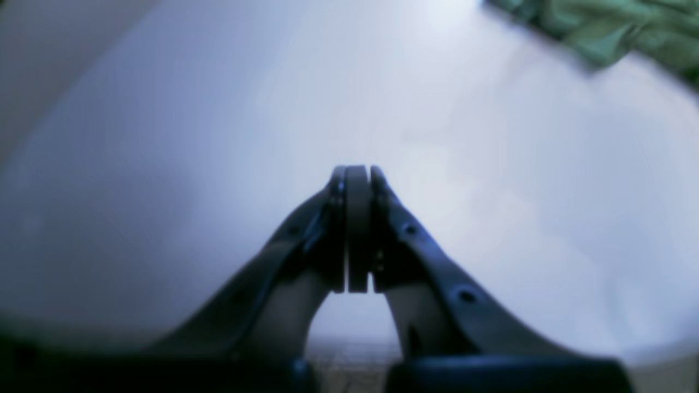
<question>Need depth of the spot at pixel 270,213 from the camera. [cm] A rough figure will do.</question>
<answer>I'd say 22cm.</answer>
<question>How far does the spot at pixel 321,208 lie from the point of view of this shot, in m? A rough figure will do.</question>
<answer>That's 0.09m.</answer>
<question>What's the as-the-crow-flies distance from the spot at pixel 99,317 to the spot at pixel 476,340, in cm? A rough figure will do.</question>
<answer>That's roughly 25cm.</answer>
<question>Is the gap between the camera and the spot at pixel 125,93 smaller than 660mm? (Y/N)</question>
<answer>Y</answer>
